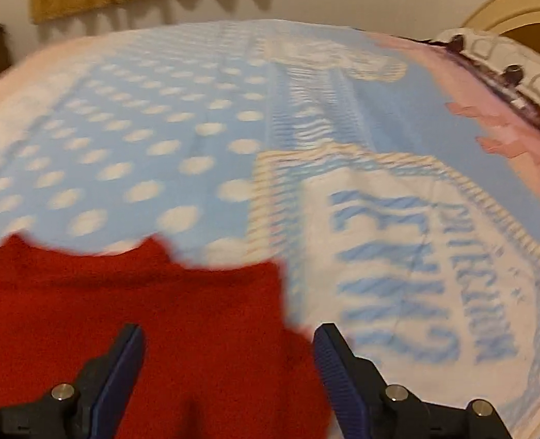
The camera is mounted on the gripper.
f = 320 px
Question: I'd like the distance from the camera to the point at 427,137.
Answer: About 37.7 centimeters from the camera.

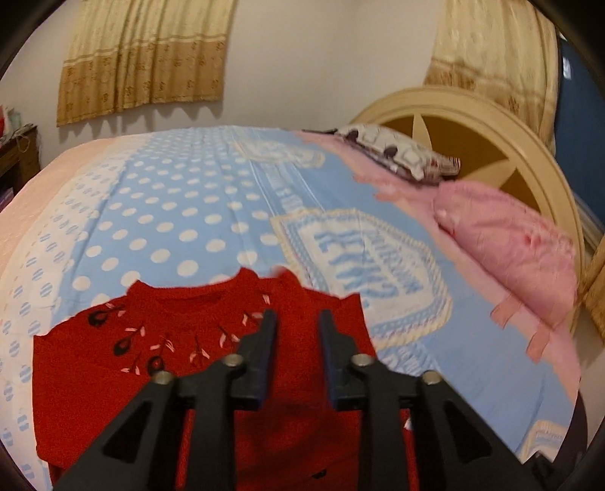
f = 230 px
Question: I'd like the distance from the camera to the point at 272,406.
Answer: About 17.8 centimeters from the camera.

